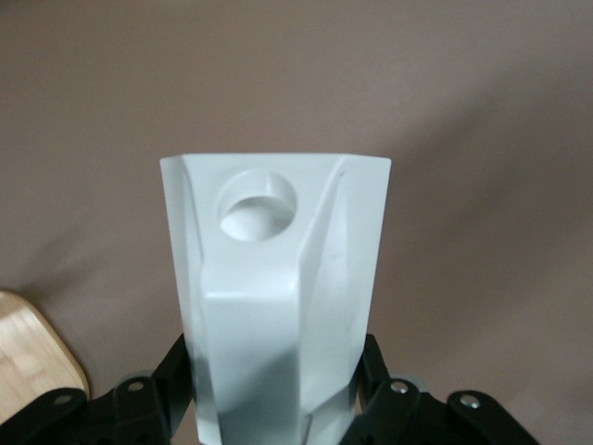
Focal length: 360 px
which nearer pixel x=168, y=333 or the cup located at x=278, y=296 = The cup located at x=278, y=296.
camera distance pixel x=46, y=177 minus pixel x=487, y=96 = -9.4 cm.
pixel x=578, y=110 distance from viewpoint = 57.2 cm.
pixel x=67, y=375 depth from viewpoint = 44.9 cm.
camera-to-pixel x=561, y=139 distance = 56.9 cm.
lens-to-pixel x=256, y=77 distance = 49.3 cm.
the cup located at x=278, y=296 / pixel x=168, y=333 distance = 43.9 cm.
